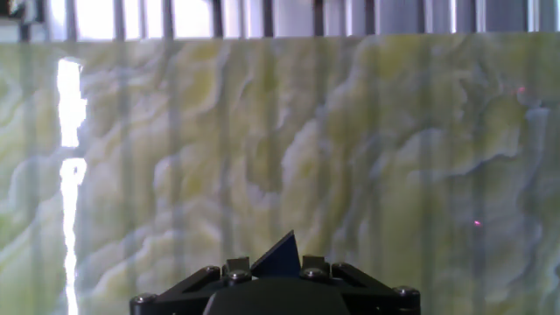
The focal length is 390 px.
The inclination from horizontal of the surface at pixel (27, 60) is 0°.
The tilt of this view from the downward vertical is 4°.
